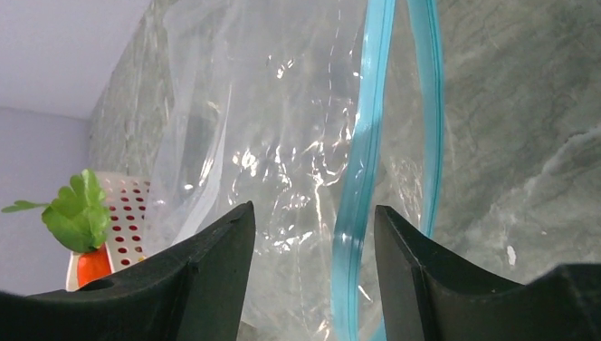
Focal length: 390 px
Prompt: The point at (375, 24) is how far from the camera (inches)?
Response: 4.6 in.

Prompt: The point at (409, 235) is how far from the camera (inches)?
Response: 4.2 in.

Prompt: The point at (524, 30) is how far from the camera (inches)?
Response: 6.5 in.

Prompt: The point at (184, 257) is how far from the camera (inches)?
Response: 3.7 in.

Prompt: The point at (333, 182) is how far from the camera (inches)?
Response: 10.0 in.

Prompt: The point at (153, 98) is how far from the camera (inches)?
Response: 21.8 in.

